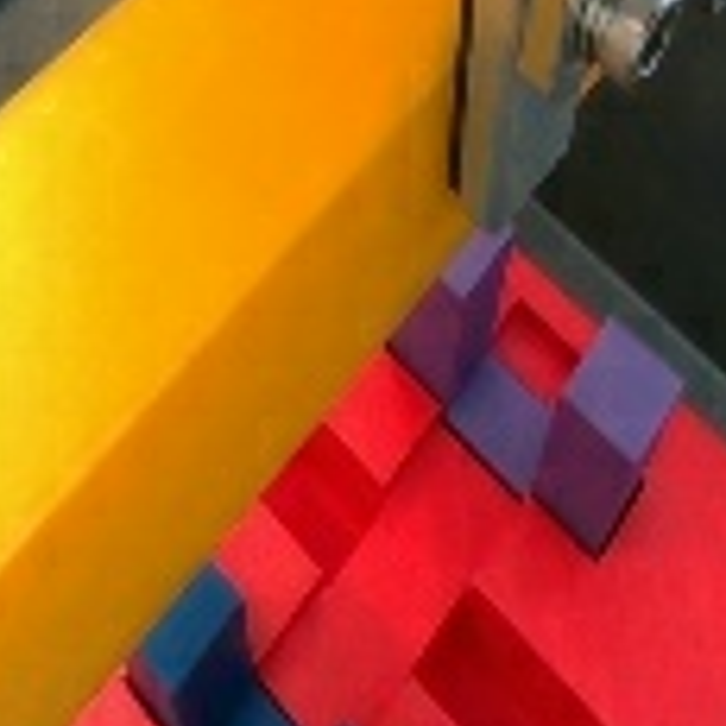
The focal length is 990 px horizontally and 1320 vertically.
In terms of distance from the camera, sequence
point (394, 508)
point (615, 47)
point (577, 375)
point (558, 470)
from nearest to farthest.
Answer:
point (615, 47), point (577, 375), point (558, 470), point (394, 508)

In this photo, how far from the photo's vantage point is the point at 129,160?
112 millimetres

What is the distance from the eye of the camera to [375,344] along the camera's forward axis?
14.1cm

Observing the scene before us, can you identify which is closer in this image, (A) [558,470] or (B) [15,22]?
(A) [558,470]

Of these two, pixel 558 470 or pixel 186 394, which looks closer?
pixel 186 394

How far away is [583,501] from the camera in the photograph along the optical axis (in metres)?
0.350

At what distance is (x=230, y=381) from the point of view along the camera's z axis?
0.368 ft

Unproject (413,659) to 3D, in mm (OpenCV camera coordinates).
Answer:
(18, 79, 358)

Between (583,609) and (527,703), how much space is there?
0.139 feet

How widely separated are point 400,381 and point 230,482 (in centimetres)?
26.4

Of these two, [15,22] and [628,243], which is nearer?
[628,243]

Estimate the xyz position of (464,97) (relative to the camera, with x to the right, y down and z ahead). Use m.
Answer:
(0.013, -0.025, 0.121)

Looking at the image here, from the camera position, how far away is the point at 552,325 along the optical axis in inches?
15.73

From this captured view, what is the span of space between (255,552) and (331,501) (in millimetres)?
56

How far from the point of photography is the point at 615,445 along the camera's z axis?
1.048ft

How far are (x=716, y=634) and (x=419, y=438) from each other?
11.7cm

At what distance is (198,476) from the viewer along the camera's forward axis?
11.7 cm

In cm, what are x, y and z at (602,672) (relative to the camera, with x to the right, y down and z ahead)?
(8.3, 8.0, 34.8)

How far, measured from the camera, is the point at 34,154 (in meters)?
0.111

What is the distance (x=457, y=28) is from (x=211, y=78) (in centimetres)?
3.1

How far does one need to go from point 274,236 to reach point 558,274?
14.87 inches

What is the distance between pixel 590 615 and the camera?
1.167 feet

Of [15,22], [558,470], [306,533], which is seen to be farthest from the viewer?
[15,22]
